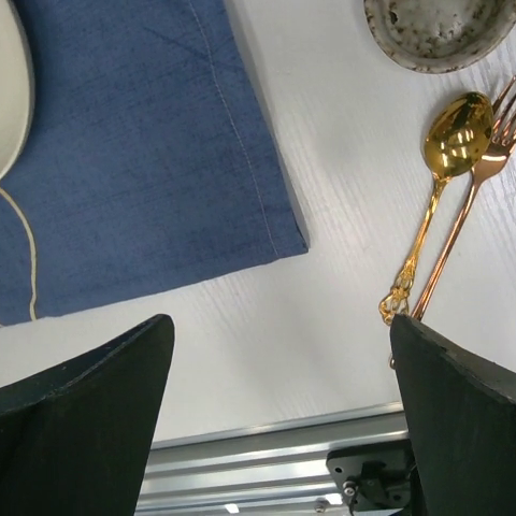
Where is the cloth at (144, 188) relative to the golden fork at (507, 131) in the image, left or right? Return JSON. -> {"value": "left"}
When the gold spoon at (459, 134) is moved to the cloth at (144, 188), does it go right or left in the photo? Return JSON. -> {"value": "left"}
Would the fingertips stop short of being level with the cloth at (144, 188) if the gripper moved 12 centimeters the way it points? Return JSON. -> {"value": true}
